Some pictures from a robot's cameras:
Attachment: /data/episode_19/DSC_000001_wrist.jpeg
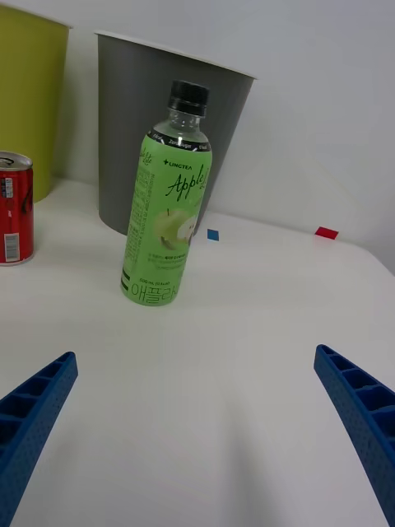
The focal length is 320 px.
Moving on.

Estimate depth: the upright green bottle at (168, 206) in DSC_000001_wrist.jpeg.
11in.
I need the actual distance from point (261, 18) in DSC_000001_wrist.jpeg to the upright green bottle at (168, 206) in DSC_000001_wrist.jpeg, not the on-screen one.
14in.
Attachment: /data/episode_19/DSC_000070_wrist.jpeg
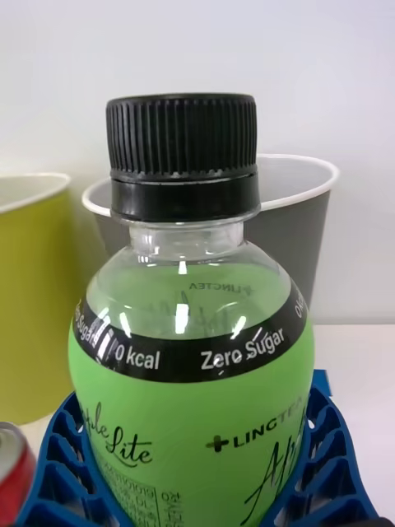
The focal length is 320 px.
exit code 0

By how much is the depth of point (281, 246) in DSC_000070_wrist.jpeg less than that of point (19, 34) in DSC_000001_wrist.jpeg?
5in.
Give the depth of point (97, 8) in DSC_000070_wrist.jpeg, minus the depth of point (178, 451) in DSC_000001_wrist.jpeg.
3in.
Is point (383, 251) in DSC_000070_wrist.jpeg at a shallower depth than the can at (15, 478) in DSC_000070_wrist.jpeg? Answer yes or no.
No.
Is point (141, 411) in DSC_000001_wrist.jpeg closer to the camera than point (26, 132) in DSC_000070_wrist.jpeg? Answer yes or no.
Yes.
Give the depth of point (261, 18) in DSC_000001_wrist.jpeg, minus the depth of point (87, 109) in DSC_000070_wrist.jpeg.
5in.
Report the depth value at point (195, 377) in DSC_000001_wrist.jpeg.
11in.
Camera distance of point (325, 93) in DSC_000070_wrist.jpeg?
12in.
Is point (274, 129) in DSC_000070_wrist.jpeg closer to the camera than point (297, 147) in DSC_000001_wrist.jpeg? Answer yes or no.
Yes.
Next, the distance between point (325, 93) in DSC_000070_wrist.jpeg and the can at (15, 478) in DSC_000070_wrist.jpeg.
15in.
